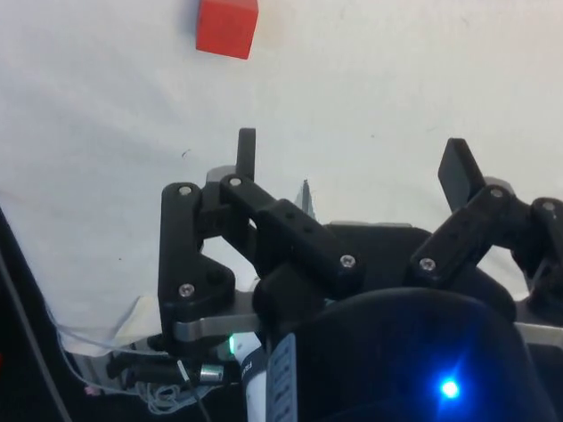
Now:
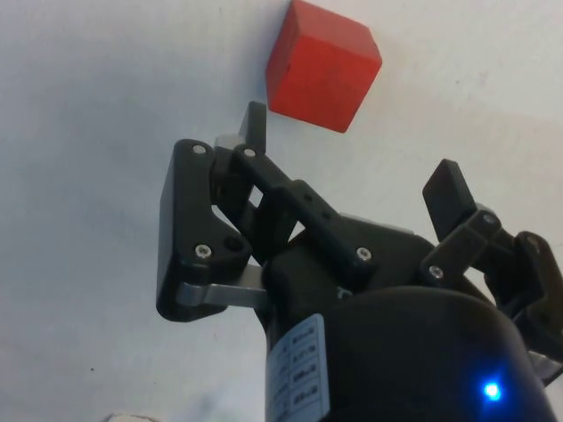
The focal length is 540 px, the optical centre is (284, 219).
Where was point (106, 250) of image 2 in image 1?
[115, 165]
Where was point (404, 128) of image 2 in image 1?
[298, 53]
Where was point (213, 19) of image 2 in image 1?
out of view
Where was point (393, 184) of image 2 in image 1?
[301, 95]
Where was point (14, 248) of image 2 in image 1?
[53, 169]
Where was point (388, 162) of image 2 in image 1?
[294, 79]
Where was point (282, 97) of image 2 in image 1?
[202, 40]
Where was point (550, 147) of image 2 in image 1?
[403, 55]
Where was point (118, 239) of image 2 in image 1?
[121, 155]
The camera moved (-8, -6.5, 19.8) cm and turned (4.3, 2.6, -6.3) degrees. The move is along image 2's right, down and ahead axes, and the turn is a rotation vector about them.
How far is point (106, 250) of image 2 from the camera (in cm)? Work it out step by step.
Match in image 1: (115, 165)
Lens distortion: small
With the camera's turn undone = (115, 165) rotated by (-4.3, -2.6, 6.3) degrees = (94, 185)
Parallax in y = 185 - 250 = -65 px
Pixels from centre = 185 - 219 = -34 px
Depth = (focal length · move down - pixels from centre · move ahead) / parallax = (540 · (-6.5) - (-34) · 19.8) / (-65) = (-3510 - (-673.2)) / (-65) = -2836.8 / (-65) = 43.6 cm
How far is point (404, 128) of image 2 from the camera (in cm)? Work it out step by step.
Match in image 1: (298, 53)
Lens distortion: small
With the camera's turn undone = (298, 53) rotated by (-4.3, -2.6, 6.3) degrees = (289, 98)
Parallax in x = 289 - 404 = -115 px
Pixels from centre = 289 - 284 = 5 px
Depth = (focal length · move right - pixels from centre · move ahead) / parallax = (540 · (-8) - 5 · 19.8) / (-115) = (-4320 - 99) / (-115) = -4419 / (-115) = 38.4 cm
